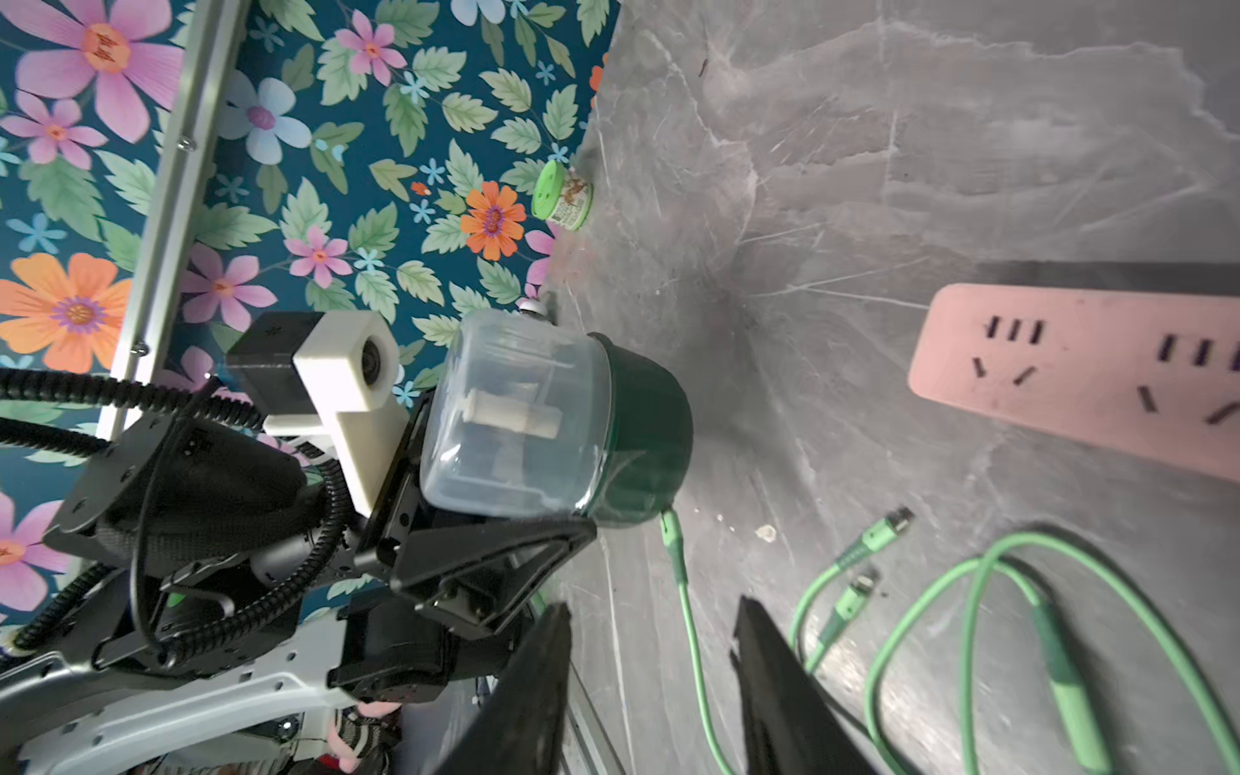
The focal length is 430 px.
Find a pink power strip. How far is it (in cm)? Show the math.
Location: (1113, 369)
Edge pixels: (1073, 438), (1083, 290)
Size in pixels = √((1083 − 1073)² + (438 − 290)²) = 148 px
Real size ≈ 4.5 cm
Distance = focal length × real size / size in pixels = 430 × 4.5 / 148 = 13.1 cm
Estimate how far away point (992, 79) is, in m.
0.197
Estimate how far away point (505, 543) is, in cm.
18.9
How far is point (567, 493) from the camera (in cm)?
18.3
